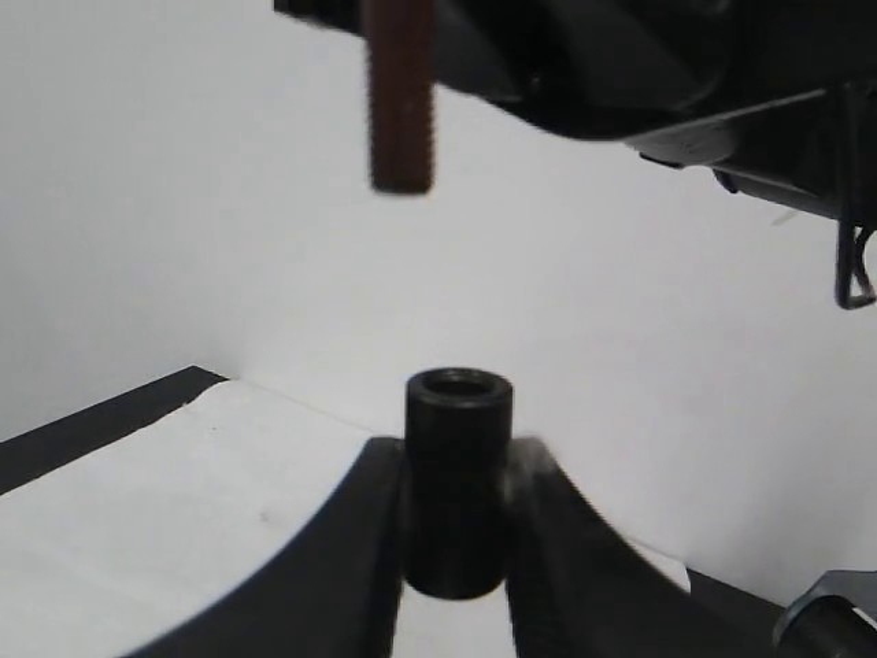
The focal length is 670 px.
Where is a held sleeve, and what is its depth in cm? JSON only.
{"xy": [459, 501], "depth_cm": 10.1}
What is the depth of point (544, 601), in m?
0.080
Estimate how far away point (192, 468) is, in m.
0.671
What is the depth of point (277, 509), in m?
0.646
